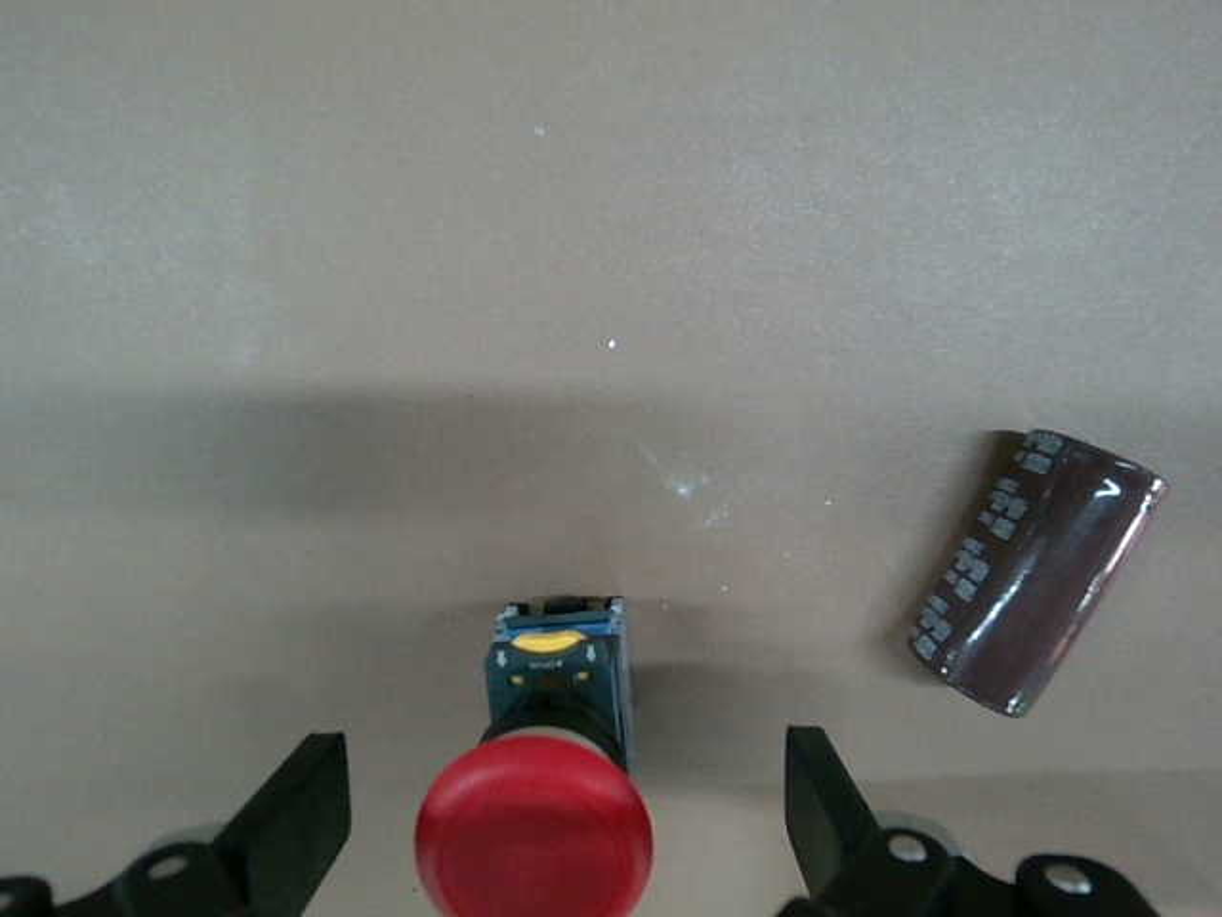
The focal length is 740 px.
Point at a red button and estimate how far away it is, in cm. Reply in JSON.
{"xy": [531, 826], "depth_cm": 11.4}
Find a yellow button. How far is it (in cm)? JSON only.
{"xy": [558, 640], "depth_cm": 15.1}
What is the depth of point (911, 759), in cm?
19.5
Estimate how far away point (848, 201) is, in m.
0.170
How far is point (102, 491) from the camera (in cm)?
18.4
